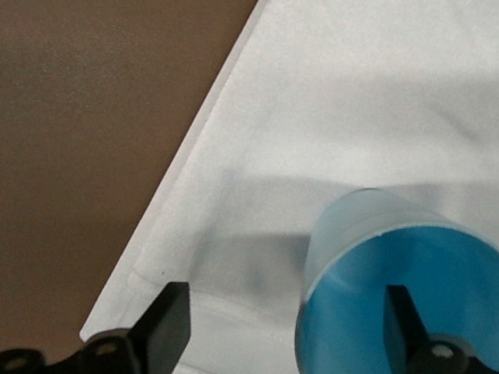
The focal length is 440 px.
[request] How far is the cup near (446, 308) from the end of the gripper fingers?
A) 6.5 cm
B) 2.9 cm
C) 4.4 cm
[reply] A
